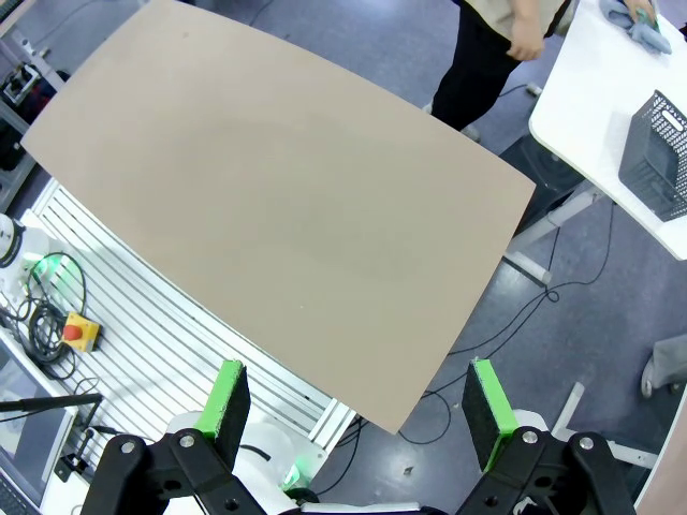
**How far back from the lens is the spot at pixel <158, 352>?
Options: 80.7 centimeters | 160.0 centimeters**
80.7 centimeters

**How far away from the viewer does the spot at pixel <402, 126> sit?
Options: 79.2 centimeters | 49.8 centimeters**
79.2 centimeters

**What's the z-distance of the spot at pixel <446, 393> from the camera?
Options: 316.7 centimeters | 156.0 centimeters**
156.0 centimeters

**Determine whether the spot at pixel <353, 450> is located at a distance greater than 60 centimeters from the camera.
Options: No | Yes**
Yes

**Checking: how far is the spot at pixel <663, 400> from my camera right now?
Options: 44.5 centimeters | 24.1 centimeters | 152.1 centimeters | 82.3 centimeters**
152.1 centimeters

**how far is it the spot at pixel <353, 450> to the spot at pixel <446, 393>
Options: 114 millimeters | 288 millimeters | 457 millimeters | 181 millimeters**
457 millimeters

